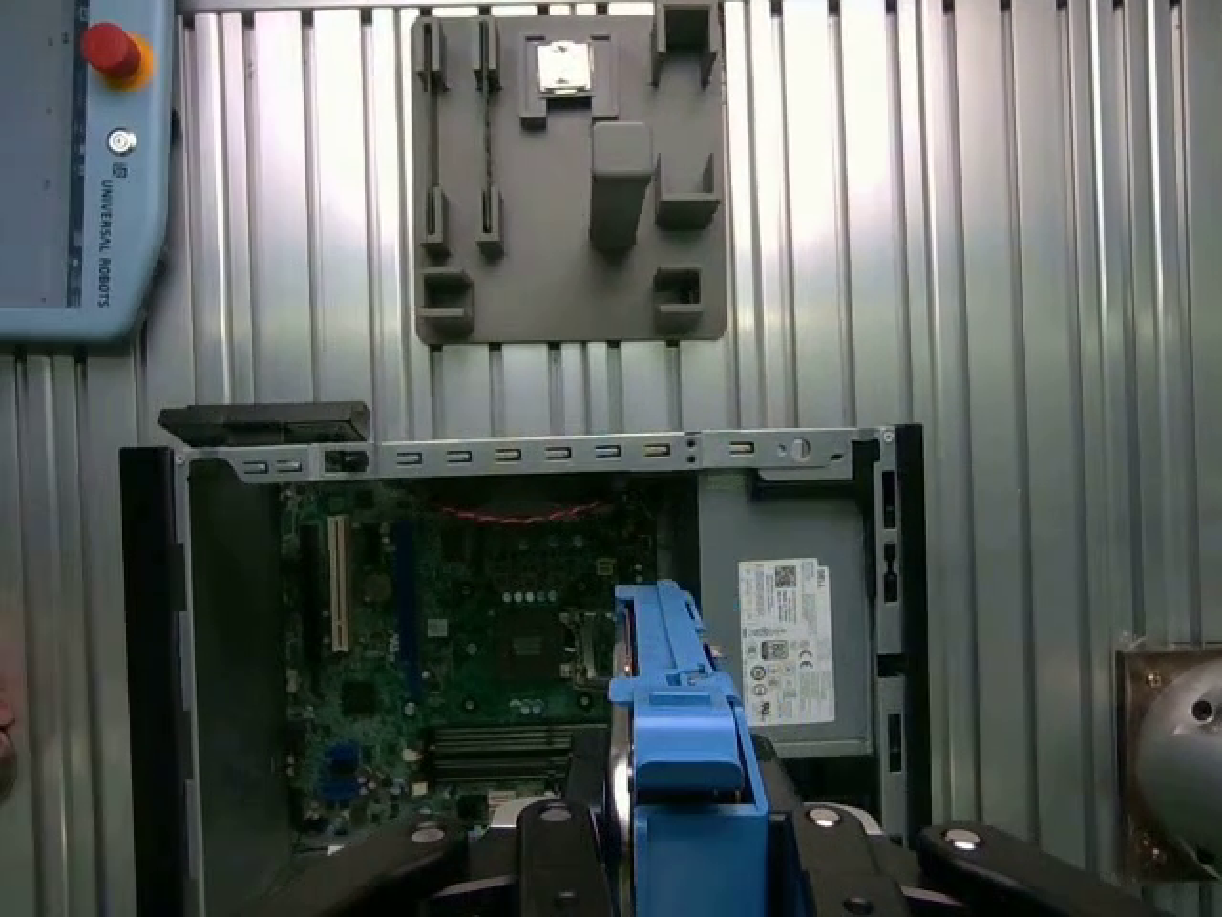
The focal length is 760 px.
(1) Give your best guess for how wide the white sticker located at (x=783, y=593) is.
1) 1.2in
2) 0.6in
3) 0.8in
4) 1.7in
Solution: 4
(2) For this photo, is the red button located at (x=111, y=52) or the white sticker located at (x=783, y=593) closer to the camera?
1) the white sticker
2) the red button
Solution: 1
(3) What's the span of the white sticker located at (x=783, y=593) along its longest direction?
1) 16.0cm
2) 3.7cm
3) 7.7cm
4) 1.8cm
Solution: 3
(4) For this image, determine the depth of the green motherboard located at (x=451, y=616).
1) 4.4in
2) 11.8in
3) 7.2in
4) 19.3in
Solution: 4
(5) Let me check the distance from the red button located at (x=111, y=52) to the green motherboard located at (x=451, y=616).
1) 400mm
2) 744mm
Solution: 1
